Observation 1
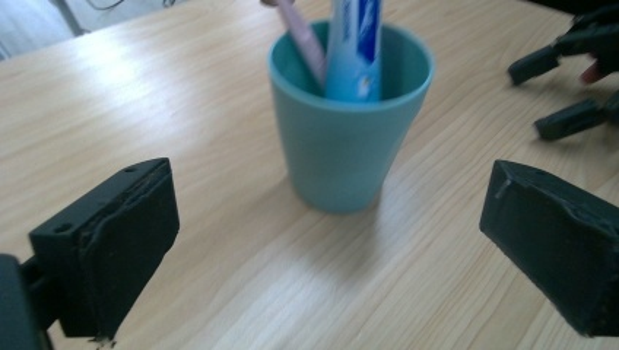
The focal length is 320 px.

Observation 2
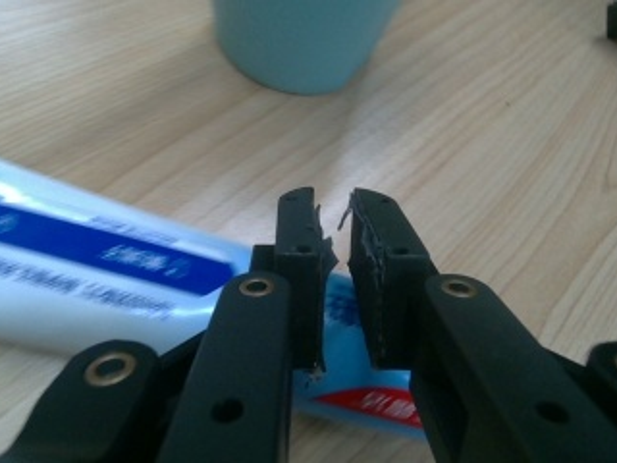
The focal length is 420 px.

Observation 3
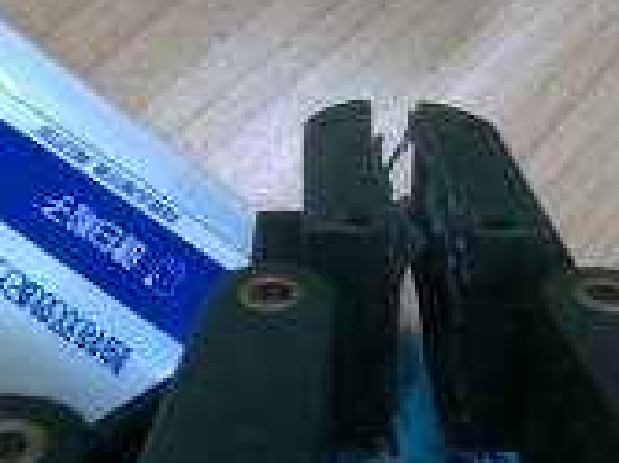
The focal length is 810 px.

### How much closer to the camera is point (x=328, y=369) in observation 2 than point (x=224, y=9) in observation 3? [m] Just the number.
0.060

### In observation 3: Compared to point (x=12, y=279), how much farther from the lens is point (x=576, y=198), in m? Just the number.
0.037

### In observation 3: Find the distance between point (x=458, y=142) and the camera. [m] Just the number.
0.099

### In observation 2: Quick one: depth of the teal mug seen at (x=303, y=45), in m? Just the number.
0.147

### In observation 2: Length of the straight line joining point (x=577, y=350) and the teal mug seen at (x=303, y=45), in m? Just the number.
0.145

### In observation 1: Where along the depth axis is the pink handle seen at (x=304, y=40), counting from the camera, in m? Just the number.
0.181

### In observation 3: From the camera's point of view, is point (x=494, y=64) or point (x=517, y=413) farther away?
point (x=494, y=64)

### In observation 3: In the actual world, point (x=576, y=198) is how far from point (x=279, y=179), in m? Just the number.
0.052

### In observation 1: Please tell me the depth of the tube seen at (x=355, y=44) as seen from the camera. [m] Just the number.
0.158

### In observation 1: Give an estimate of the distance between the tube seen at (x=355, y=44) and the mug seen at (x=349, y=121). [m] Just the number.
0.043

